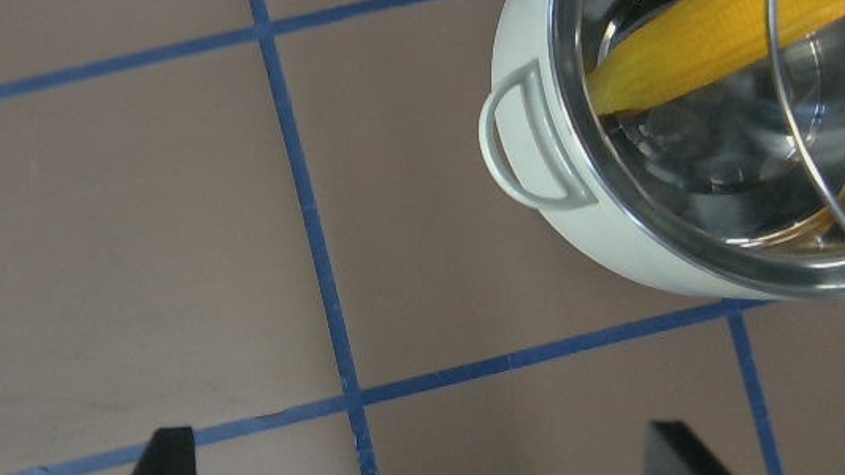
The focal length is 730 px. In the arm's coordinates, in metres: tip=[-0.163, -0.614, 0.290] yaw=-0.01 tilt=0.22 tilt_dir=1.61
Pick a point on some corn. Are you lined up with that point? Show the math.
Corn: pixel (712, 32)
Where the gripper would land: (383, 328)
Offset right in the image: about 0.165 m
Offset up in the image: about 0.154 m
Image right, in the arm's axes = (cos(yaw), sin(yaw)) = (cos(-0.01), sin(-0.01)) = (1.000, -0.010)
Image up, in the arm's axes = (-sin(yaw), cos(yaw)) = (0.010, 1.000)
Move = offset right * image right + offset up * image up = 0.165 * (1.000, -0.010) + 0.154 * (0.010, 1.000) = (0.167, 0.152) m
Target = tip + move = (-0.163, -0.614) + (0.167, 0.152) = (0.004, -0.462) m
Length of the move = sqrt(0.167^2 + 0.152^2) = 0.226 m
Lined up (within 0.02 m)? 0.226 >= 0.02, so no
